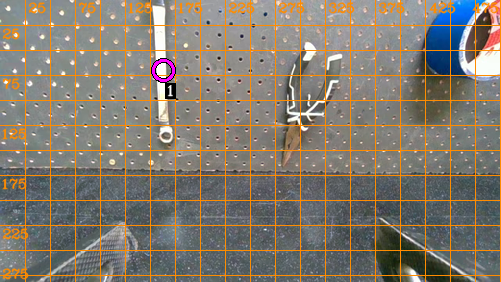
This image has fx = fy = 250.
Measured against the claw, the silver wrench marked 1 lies left.
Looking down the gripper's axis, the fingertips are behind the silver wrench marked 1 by 229 mm.
